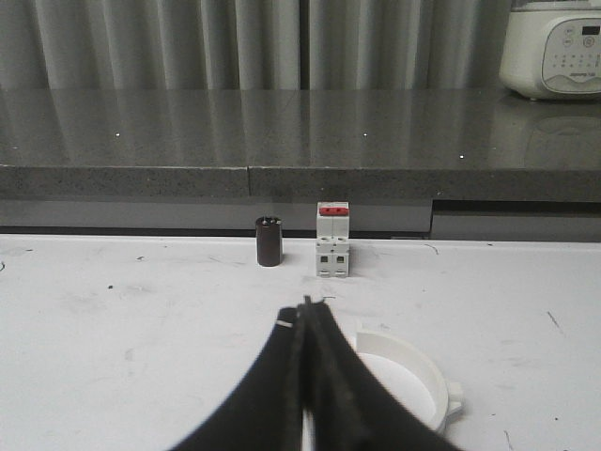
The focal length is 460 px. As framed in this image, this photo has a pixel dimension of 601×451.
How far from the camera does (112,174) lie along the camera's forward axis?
1.868 ft

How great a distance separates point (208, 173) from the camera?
55.8cm

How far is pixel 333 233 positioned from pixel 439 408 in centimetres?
21.9

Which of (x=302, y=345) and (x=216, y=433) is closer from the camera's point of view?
(x=216, y=433)

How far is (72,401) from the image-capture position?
349 mm

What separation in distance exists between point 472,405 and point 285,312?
289 millimetres

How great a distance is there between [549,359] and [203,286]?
12.95 inches

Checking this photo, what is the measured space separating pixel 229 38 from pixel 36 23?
514 mm

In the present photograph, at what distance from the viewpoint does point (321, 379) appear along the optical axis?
0.080 metres

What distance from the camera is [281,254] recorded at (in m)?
0.531

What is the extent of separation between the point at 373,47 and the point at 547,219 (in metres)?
0.696

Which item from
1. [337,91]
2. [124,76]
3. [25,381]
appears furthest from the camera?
[124,76]

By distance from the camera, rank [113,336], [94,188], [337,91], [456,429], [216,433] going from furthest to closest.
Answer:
1. [337,91]
2. [94,188]
3. [113,336]
4. [456,429]
5. [216,433]

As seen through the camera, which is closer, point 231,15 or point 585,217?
point 585,217

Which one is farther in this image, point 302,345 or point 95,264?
point 95,264

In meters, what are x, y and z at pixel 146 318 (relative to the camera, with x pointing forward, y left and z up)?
(0.443, 0.144, -0.099)

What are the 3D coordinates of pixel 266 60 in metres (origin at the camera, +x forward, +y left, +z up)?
(1.157, 0.079, 0.383)

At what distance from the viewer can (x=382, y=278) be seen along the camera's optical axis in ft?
1.637

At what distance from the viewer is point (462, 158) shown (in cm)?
57.4

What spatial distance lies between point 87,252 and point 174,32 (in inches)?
29.12

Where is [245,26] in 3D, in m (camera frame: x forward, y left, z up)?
(1.108, 0.124, 0.447)

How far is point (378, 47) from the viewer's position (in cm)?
112.5

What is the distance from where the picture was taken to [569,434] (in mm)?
313
